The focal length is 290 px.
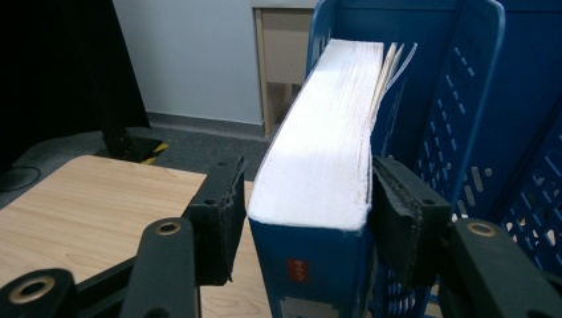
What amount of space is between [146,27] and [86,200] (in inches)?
50.82

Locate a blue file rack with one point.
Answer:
(464, 100)

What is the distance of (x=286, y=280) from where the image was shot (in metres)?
0.089

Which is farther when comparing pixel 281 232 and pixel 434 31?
pixel 434 31

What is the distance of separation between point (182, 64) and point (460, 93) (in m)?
1.553

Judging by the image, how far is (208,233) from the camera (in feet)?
0.238

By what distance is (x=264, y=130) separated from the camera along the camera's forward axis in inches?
64.48

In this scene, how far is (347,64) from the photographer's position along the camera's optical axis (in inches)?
6.36

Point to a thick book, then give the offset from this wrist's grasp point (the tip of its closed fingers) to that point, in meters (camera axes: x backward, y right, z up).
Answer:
(324, 133), offset (0.025, 0.004, 0.014)

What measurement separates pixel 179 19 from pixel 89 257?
1311 mm

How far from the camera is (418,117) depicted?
0.780 ft

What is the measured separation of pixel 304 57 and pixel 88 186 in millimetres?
1127

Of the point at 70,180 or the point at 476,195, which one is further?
the point at 70,180

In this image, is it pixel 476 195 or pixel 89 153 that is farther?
pixel 89 153

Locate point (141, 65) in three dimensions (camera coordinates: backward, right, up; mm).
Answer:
(-1575, -765, 514)

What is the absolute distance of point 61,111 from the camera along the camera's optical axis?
139.4 centimetres

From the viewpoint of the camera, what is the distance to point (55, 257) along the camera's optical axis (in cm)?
35.1

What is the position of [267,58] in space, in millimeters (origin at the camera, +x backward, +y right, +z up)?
(-1416, -64, 492)

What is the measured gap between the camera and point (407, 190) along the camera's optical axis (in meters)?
0.076
